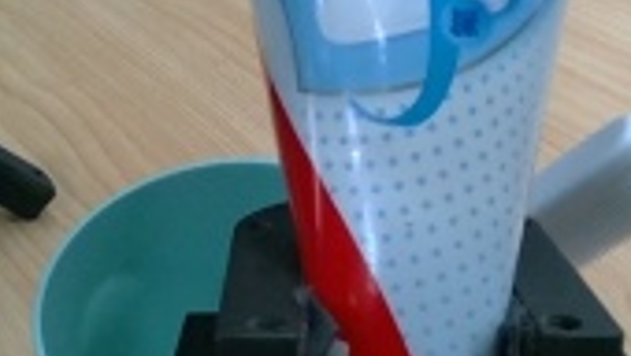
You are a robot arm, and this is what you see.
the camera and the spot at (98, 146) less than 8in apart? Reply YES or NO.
NO.

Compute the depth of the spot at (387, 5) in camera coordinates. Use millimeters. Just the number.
68

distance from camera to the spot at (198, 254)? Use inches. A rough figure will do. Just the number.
9

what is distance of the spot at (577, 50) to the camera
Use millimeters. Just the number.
422

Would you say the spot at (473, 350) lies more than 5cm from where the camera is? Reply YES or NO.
YES.

